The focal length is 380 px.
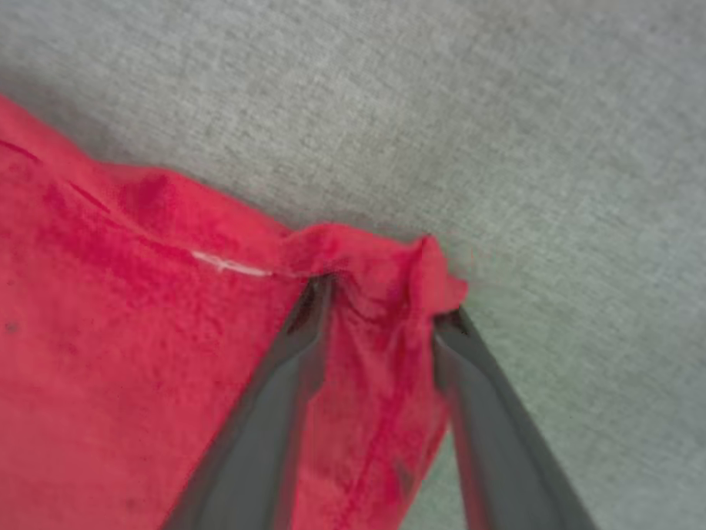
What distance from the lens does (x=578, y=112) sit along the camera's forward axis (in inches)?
3.33

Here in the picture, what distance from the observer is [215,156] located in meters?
0.09

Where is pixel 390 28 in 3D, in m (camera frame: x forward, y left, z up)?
(0.082, -0.008, 0.052)

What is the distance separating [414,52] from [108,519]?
0.16 m

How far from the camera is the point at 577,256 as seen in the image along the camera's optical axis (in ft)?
0.30

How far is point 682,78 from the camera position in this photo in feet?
0.27

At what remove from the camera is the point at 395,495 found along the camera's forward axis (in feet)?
0.38

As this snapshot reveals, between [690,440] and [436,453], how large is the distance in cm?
7.7

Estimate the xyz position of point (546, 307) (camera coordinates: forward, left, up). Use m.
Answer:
(0.096, -0.050, -0.011)

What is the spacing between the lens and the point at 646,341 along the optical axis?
98 millimetres

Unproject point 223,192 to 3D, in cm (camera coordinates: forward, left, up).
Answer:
(9.2, 3.1, 1.8)

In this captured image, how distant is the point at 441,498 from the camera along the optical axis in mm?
114

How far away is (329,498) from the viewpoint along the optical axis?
4.63 inches

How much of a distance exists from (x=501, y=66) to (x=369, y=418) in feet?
0.32

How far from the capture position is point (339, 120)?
87 mm

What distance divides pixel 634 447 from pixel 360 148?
0.12 m

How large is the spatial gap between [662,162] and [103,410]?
0.542 ft

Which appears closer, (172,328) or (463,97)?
(463,97)

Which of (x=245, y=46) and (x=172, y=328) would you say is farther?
(x=172, y=328)

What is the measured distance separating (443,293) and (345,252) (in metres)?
0.03

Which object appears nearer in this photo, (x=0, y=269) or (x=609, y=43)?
(x=609, y=43)
